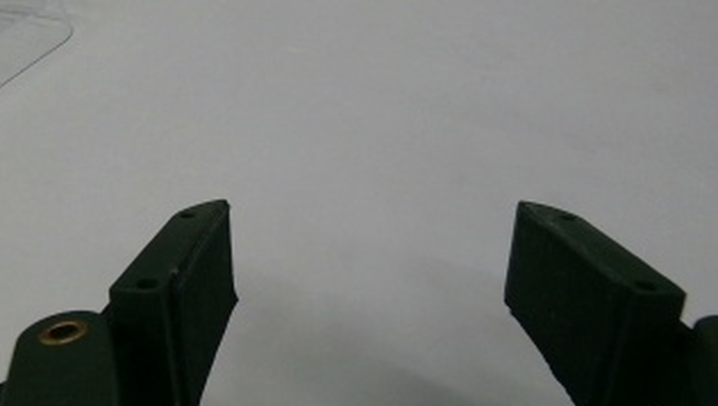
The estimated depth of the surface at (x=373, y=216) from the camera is 16.2 cm.
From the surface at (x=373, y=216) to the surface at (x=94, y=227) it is 9.1 cm.
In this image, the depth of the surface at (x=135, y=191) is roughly 16.7 cm.
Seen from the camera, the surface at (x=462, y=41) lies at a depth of 24.1 cm.
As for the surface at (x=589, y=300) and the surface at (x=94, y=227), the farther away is the surface at (x=94, y=227).
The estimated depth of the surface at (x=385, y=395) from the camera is 12.1 cm.
